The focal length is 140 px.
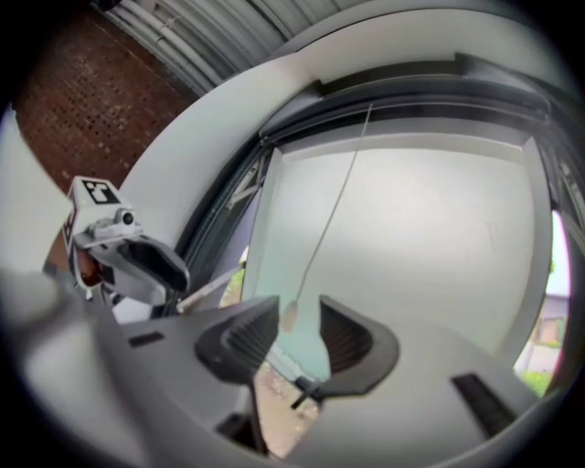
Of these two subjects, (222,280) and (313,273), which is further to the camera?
(222,280)

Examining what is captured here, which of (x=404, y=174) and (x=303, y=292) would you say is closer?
(x=404, y=174)

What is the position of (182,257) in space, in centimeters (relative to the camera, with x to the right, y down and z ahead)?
(-35.9, 8.4, 36.1)

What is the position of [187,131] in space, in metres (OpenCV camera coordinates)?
(-0.354, -0.329, 0.324)

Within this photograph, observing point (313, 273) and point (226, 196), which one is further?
point (226, 196)

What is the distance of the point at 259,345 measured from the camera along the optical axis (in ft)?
0.247

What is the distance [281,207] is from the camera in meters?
0.496

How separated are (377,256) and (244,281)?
47.2 centimetres

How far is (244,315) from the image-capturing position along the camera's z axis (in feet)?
0.217

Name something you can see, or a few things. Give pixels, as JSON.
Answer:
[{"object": "small pale toggle", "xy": [288, 315]}]

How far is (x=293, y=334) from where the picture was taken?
38.0 centimetres

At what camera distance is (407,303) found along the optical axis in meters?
0.216

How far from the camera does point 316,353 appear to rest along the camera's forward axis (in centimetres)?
31.6

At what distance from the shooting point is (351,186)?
1.090 ft

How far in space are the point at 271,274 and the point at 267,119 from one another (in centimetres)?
68.2

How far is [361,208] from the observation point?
310mm

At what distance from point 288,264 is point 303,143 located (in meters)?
0.414

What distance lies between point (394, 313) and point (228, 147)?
708 millimetres
